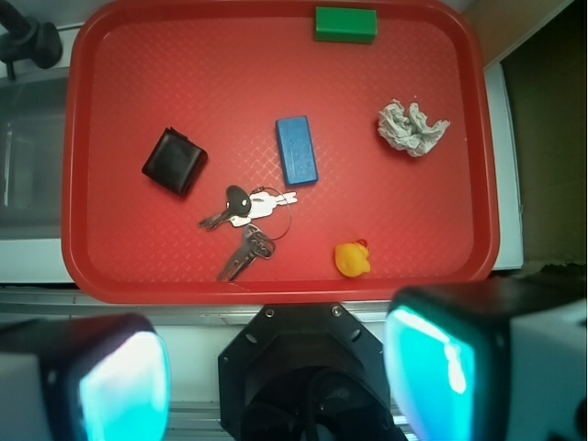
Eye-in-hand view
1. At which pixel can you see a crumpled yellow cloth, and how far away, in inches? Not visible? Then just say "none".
none
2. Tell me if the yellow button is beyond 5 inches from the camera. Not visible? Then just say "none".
none
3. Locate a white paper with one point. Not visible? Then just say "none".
(x=412, y=127)
